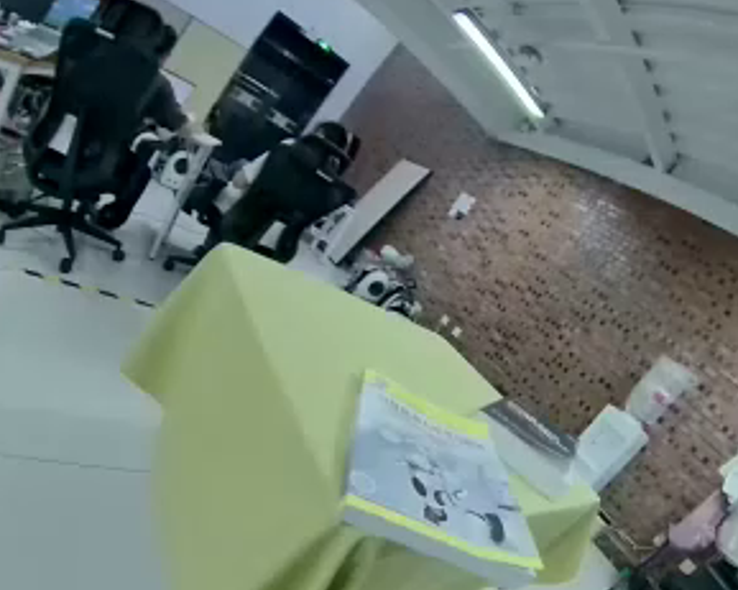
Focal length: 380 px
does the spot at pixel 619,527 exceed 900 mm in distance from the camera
yes

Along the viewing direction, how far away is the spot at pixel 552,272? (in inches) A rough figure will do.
~129 in

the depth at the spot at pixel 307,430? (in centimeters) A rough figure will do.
~34 cm

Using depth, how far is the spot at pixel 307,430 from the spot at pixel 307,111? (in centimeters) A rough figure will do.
~907 cm

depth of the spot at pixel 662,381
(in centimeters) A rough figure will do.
~198 cm

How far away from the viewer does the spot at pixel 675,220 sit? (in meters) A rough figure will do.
~2.63 m

